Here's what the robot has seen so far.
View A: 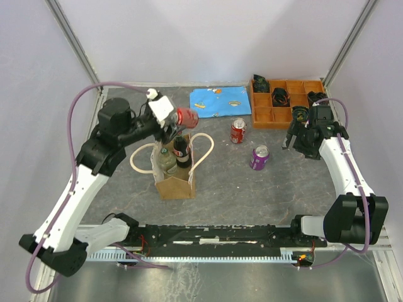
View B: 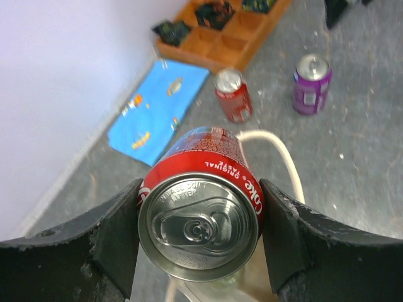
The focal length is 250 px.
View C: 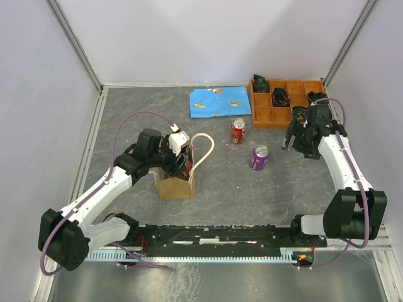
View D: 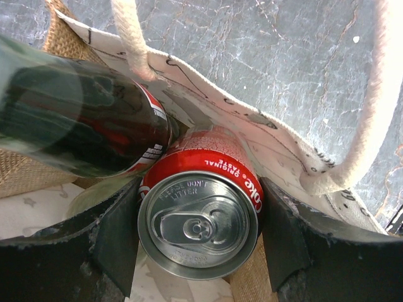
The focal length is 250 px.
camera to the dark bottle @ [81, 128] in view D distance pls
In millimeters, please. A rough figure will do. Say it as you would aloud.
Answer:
Eighty-nine millimetres
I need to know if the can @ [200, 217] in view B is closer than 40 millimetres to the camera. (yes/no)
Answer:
No
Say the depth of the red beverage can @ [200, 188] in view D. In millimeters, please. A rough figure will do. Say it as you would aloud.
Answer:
One hundred five millimetres
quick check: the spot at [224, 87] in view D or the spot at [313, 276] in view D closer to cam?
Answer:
The spot at [313, 276] in view D
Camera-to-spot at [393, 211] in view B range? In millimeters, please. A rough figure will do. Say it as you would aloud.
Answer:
Four hundred six millimetres
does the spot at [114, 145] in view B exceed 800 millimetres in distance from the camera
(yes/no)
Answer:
No
